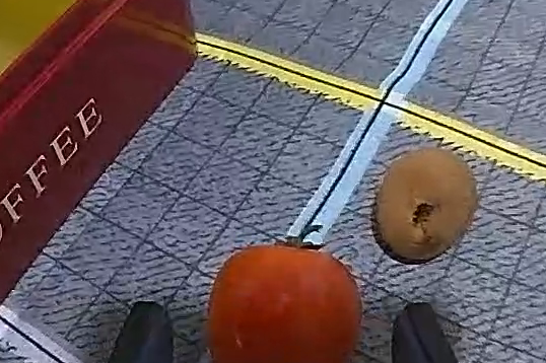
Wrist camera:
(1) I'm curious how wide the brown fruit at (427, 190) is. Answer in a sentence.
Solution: Side to side, the width of the brown fruit at (427, 190) is about 2.4 centimeters.
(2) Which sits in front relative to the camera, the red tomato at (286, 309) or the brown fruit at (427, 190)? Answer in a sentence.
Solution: In the comparison between the red tomato at (286, 309) and the brown fruit at (427, 190), the closer to the camera is the red tomato.
